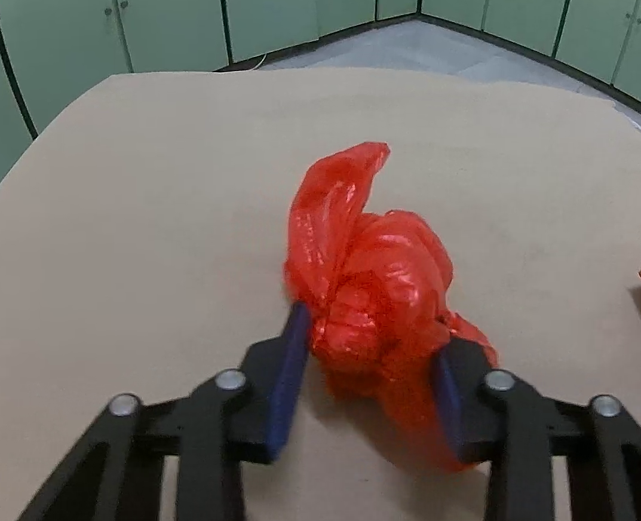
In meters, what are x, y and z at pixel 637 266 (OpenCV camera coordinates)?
(0.165, 0.008, 0.140)

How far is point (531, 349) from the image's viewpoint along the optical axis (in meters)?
0.127

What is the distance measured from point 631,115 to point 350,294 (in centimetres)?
203.3

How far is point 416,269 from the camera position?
100 mm

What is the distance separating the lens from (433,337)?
0.095 metres

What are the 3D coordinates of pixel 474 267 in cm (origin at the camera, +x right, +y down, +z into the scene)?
(6.8, 0.4, 15.4)

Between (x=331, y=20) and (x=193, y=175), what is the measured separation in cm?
177.2

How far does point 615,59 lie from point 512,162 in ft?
6.320

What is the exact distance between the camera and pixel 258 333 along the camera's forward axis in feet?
0.472

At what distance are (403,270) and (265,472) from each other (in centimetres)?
8.3

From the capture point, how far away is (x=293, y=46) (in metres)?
1.664

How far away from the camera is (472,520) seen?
0.092 metres

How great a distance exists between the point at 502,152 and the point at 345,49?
172.3cm

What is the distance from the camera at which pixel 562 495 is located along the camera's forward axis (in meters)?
0.089

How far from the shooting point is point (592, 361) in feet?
0.386

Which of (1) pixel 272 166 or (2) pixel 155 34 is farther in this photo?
(2) pixel 155 34

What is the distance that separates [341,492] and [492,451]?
6.2 centimetres

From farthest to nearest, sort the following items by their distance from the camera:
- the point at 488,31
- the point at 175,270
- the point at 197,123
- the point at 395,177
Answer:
the point at 488,31 → the point at 197,123 → the point at 395,177 → the point at 175,270

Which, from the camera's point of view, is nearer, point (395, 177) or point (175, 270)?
point (175, 270)

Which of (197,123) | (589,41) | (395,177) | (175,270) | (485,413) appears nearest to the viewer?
(485,413)

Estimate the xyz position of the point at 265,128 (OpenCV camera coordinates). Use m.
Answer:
(-0.039, -0.088, 0.236)

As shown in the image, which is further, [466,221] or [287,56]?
[287,56]

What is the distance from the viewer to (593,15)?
1.134m
